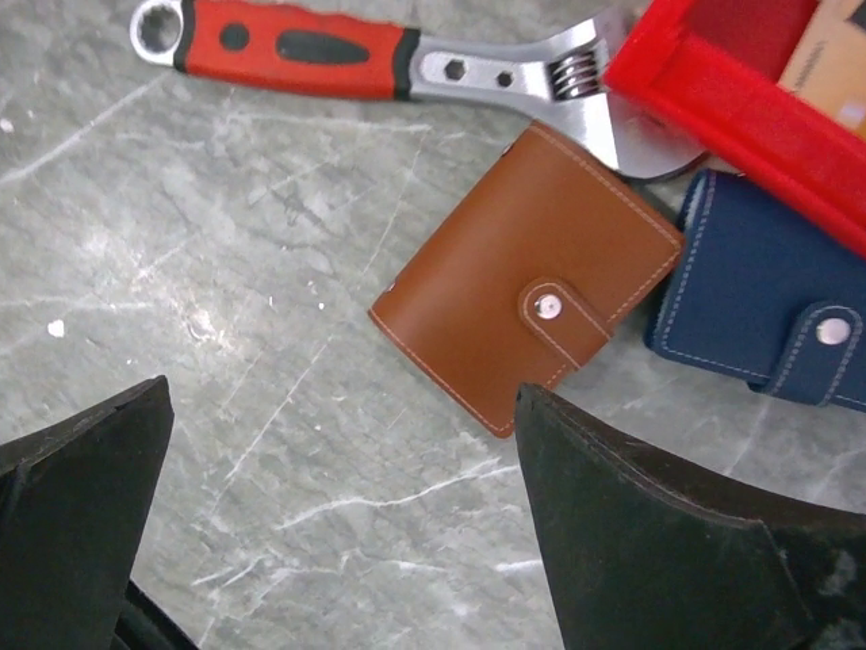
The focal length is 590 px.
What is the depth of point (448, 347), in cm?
23.6
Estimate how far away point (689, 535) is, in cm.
6.9
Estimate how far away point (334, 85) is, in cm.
24.8
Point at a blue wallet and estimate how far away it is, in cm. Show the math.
Position in the image: (785, 318)
Endpoints: (778, 398), (826, 235)
Size in pixels = √((826 − 778)² + (398 − 235)²) = 170 px
Physical size ≈ 6.0 cm
Distance = focal length × physical size ÷ size in pixels = 590 × 6.0 ÷ 170 = 20.8 cm
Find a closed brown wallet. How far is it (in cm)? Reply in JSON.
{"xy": [528, 278], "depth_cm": 22.9}
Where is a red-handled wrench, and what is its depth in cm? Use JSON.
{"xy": [318, 48], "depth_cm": 24.6}
